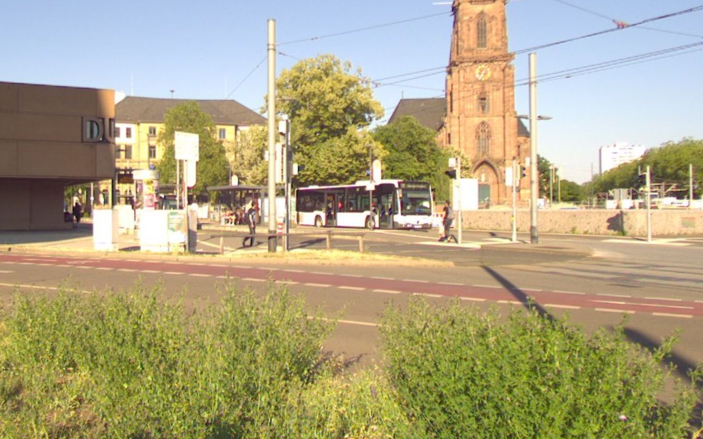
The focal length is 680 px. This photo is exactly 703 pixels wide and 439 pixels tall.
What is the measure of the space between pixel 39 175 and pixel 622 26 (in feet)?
89.2

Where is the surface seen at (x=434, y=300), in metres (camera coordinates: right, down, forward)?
(1.27, 1.26, 11.39)

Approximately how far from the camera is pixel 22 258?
61.9ft

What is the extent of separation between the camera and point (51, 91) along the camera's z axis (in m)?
32.8

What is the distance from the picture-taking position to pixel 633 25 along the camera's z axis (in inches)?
643

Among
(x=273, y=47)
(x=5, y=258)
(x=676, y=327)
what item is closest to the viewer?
(x=676, y=327)

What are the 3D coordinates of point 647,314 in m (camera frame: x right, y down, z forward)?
(4.04, 1.27, 10.54)

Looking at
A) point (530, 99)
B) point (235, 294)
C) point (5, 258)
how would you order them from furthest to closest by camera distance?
point (530, 99)
point (5, 258)
point (235, 294)

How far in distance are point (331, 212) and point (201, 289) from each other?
3319cm

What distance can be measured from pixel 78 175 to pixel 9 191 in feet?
15.8

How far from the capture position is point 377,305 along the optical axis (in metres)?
10.6

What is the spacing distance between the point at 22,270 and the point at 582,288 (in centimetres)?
1197

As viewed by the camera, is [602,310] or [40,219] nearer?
[602,310]

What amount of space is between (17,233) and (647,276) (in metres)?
30.9

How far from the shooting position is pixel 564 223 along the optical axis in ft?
140

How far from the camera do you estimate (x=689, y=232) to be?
41059 mm

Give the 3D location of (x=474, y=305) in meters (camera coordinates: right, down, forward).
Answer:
(1.80, 1.25, 10.92)

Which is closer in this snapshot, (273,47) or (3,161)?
(273,47)

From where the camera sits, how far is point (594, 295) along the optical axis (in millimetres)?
12573

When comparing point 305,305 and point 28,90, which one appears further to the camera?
point 28,90

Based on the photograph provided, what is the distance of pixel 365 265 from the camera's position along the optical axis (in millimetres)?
17244

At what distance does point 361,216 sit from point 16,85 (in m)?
20.9

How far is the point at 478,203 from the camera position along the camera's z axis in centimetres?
5842
